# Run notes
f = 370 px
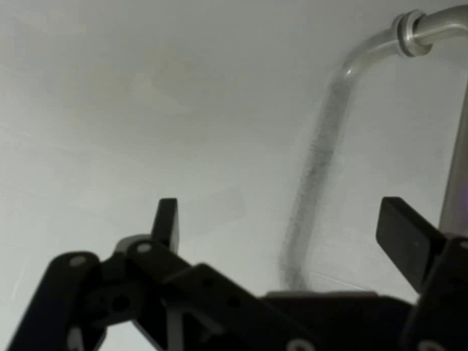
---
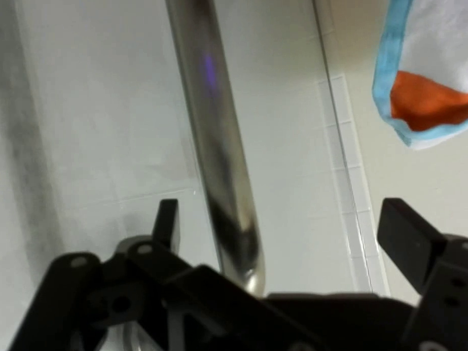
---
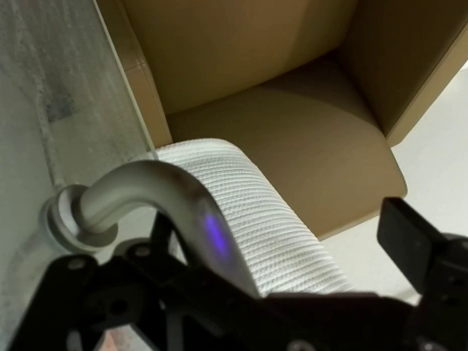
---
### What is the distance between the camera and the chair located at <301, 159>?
That's 0.985 m.

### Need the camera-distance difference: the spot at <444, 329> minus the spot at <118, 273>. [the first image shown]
I'd say -0.033 m.

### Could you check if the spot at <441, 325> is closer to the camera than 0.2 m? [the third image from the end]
Yes

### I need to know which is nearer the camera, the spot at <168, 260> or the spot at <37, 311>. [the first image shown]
The spot at <37, 311> sits closer.

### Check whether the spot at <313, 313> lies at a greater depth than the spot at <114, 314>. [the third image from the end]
No

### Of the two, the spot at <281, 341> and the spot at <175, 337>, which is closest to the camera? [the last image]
The spot at <281, 341>, it seems.

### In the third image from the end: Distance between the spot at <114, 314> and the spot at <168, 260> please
Roughly 0.025 m in a straight line.

